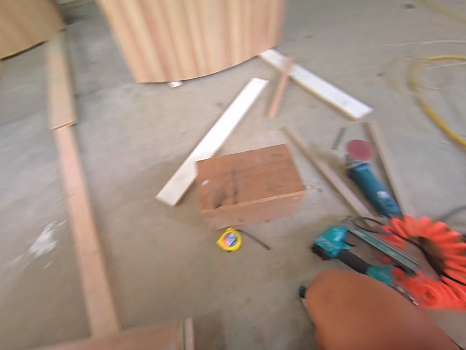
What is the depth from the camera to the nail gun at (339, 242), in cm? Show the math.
Edges: (338, 224), (413, 275)
Real span across the view ≈ 25.9 cm
Span in pixels = √((413 − 338)² + (275 − 224)²) = 91 px
Focal length ≈ 200 px
Depth = focal length × real span ÷ span in pixels = 200 × 25.9 ÷ 91 = 56.9 cm
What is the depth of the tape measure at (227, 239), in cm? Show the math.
Edges: (237, 231), (223, 250)
Real span across the view ≈ 8.0 cm
Span in pixels = √((237 − 223)² + (250 − 231)²) = 24 px
Depth = focal length × real span ÷ span in pixels = 200 × 8.0 ÷ 24 = 66.7 cm
